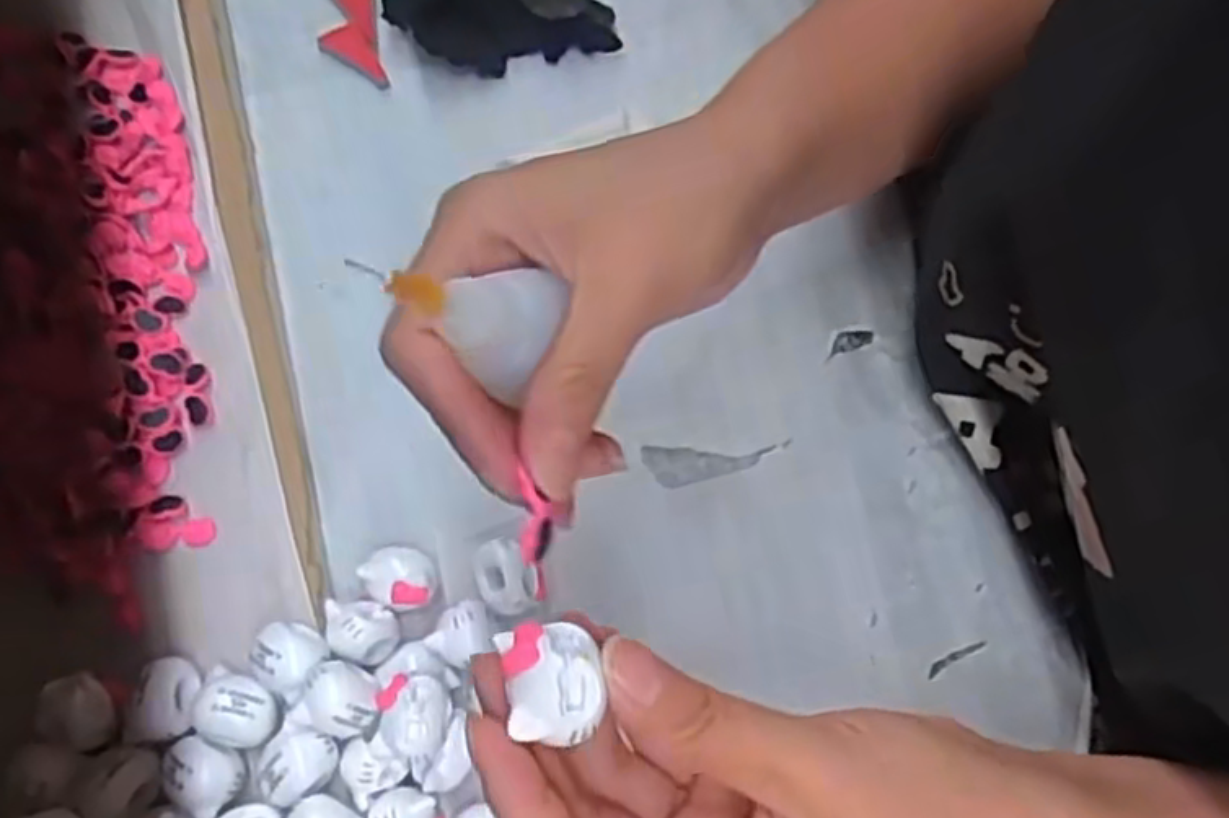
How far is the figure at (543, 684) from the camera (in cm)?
21.7
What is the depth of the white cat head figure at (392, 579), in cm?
34.5
